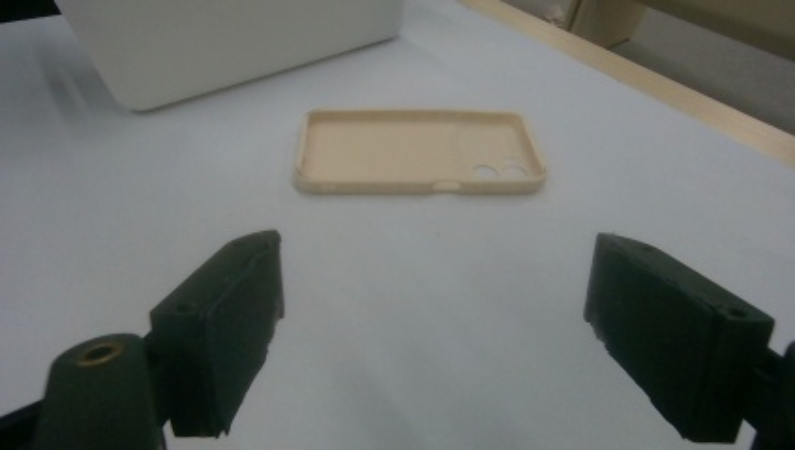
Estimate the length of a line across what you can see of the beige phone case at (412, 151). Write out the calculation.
Actual span ≈ 16.8 cm
Opposite edges: (300, 151), (537, 151)
Span in the image = 537 − 300 = 237 px
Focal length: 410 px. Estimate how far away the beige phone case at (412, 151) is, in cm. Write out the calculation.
Distance from the camera = focal length × actual span / span in the image = 410 × 16.8 / 237 = 29.1 cm
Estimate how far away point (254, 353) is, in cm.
8.0
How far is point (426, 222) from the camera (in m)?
0.251
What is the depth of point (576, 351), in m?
0.200
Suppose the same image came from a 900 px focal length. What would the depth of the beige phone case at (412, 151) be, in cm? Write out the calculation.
Distance from the camera = focal length × actual span / span in the image = 900 × 16.8 / 237 = 63.8 cm
